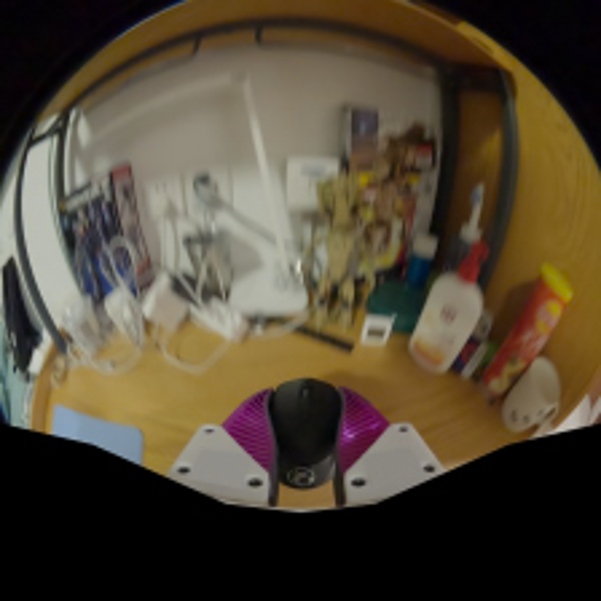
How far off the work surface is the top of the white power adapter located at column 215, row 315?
1.8 inches.
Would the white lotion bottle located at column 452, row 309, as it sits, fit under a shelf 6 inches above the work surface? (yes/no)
No.
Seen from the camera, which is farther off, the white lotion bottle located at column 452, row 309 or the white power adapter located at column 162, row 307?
The white power adapter.
